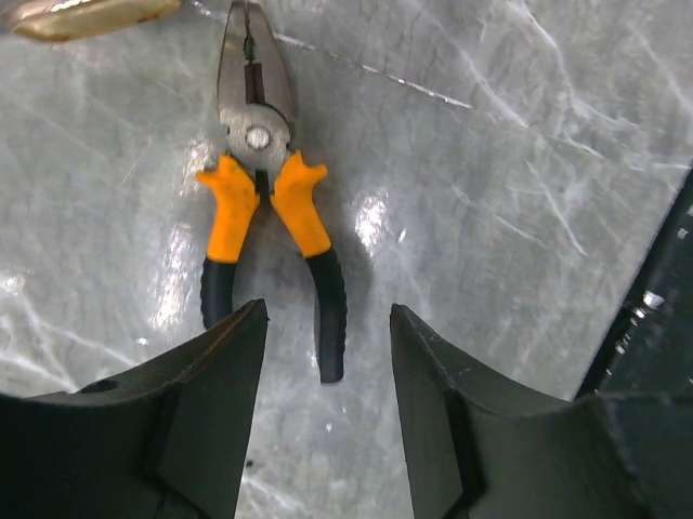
**Question:** How far does the camera sit from the spot at pixel (x=34, y=350)?
**Answer:** 16.4 centimeters

**Question:** How far does the camera sit from the spot at pixel (x=619, y=412)?
**Answer:** 3.3 centimeters

**Question:** How far does the camera sit from the spot at pixel (x=102, y=290)?
**Answer:** 16.1 centimeters

